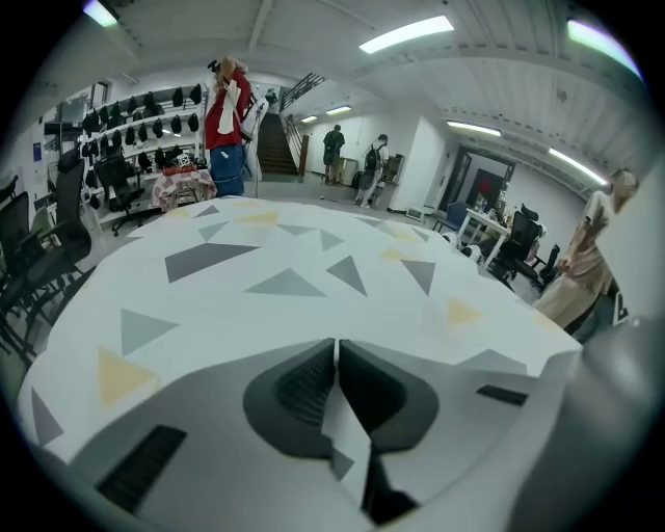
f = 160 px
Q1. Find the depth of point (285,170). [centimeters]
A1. 484 centimeters

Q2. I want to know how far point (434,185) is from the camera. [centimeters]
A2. 429 centimeters

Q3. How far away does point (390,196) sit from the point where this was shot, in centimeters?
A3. 369 centimeters

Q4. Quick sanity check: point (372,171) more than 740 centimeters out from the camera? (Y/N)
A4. N

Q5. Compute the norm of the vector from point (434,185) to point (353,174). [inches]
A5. 106 inches

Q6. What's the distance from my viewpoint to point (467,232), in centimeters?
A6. 405 centimeters

